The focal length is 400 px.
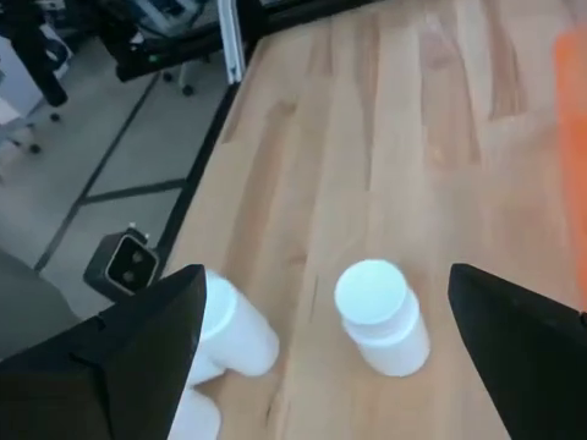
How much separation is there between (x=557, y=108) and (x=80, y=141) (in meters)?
3.042

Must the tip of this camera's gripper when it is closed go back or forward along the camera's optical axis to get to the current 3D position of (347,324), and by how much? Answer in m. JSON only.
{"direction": "forward", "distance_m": 0.091}

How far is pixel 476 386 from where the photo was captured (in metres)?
0.215

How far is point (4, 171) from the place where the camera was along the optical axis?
117.92 inches

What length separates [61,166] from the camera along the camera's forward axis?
8.750ft

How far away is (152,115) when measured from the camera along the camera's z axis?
258.3 centimetres

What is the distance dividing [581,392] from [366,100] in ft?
1.243

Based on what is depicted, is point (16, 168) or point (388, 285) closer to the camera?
point (388, 285)

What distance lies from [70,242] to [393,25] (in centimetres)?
207.5

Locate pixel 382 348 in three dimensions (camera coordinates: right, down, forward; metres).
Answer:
(0.046, 0.066, 0.204)

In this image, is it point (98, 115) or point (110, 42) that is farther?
point (98, 115)

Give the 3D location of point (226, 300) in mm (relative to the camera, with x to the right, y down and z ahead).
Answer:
(-38, 46, 228)

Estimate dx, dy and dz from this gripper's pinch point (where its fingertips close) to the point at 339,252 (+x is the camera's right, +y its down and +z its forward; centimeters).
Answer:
(2.4, 0.6, 19.7)

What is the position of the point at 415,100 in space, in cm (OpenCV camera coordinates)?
(11.7, -11.5, 38.2)

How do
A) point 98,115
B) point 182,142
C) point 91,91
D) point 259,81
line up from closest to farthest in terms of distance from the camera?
point 259,81 < point 182,142 < point 98,115 < point 91,91

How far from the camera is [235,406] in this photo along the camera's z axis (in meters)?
0.262

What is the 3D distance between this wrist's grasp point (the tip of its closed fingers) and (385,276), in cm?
9.7

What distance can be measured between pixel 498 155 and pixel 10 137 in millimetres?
3800

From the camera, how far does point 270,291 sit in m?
0.308

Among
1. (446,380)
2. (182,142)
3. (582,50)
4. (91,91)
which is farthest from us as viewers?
(91,91)

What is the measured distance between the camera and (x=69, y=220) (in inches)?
87.56

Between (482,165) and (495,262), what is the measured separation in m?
0.087

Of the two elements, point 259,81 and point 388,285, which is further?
point 259,81

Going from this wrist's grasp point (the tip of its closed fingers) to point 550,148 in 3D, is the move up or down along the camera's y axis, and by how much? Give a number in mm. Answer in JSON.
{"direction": "up", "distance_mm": 71}

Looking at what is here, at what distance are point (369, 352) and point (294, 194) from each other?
184 mm

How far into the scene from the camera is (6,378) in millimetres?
44

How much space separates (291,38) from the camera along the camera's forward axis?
1.854ft
